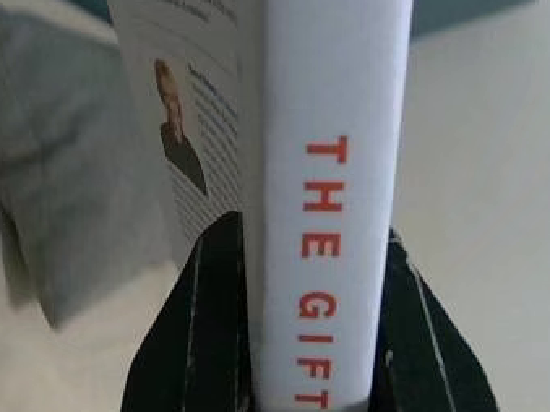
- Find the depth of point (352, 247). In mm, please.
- 63 millimeters
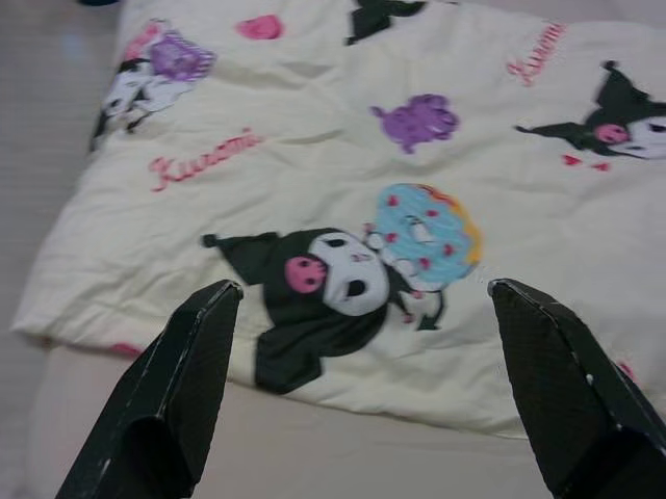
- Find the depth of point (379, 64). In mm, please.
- 607 millimeters
